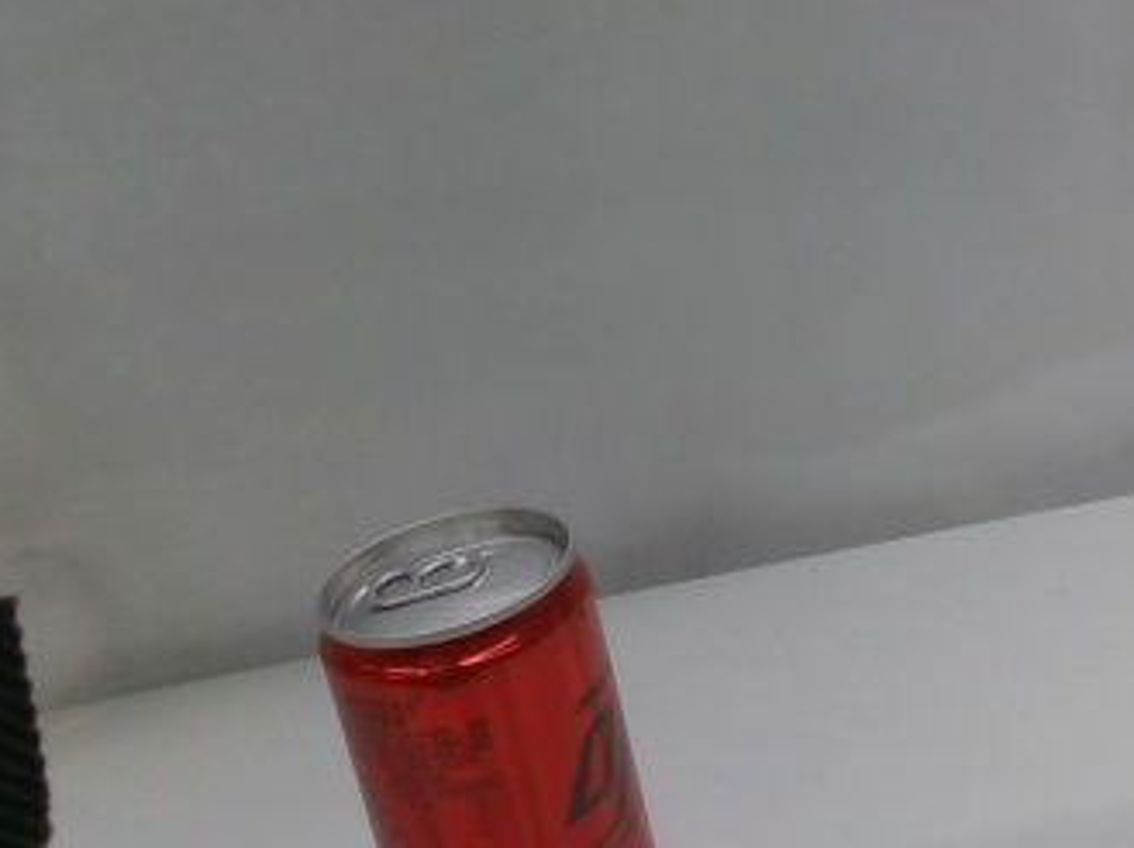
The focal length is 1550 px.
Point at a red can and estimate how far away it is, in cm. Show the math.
Pixel: (467, 649)
Edges: (352, 757), (613, 695)
Apparent size = sqrt((613 - 352)^2 + (757 - 695)^2) = 268 px
Actual size ≈ 5.3 cm
Depth = focal length * actual size / apparent size = 1550 * 5.3 / 268 = 30.7 cm
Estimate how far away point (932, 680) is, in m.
0.515
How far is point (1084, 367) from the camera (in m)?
0.630
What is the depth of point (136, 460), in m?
0.615
